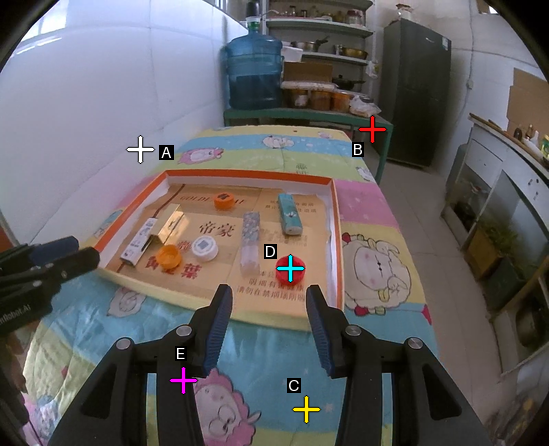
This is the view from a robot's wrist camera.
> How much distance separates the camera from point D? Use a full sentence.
Along the camera's viewing axis, point D is 0.222 meters out.
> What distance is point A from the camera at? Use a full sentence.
As far as I can tell, point A is 0.393 meters from the camera.
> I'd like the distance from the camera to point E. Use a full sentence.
Point E is at a depth of 0.050 meters.
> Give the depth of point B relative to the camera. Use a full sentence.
Point B has a depth from the camera of 1.871 meters.
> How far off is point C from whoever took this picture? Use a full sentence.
The estimated depth of point C from the camera is 0.124 meters.
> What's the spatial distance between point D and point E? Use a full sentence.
The straight-line distance between point D and point E is 0.178 meters.
